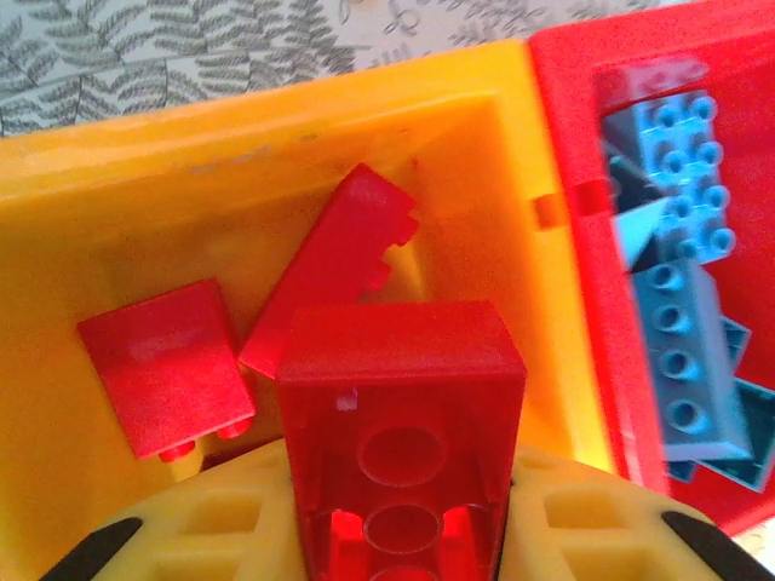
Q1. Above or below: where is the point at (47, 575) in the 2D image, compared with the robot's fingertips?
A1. In the 2D image, the point at (47, 575) is below the robot's fingertips.

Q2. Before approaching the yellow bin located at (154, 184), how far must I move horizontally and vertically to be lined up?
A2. About 1.8 inches to the left and 2.1 inches up.

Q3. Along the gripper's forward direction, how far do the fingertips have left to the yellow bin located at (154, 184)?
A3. 0.6 inches in the pointing direction.

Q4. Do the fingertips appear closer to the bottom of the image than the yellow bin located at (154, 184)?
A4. Yes.

